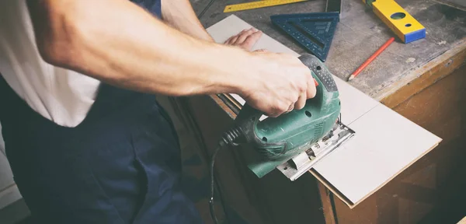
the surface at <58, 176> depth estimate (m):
1.330
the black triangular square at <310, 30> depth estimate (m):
1.606
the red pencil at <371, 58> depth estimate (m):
1.469
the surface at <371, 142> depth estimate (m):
1.306
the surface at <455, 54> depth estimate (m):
1.417
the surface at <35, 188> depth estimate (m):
1.362
